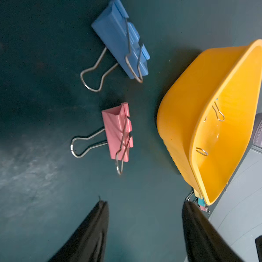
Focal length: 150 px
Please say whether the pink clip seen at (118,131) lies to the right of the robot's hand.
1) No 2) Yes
1) No
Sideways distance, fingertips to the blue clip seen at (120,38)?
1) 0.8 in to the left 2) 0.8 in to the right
1) 0.8 in to the left
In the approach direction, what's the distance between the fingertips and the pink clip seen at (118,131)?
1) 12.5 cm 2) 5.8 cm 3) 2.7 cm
2) 5.8 cm
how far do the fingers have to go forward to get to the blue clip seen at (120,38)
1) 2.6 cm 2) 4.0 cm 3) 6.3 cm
3) 6.3 cm
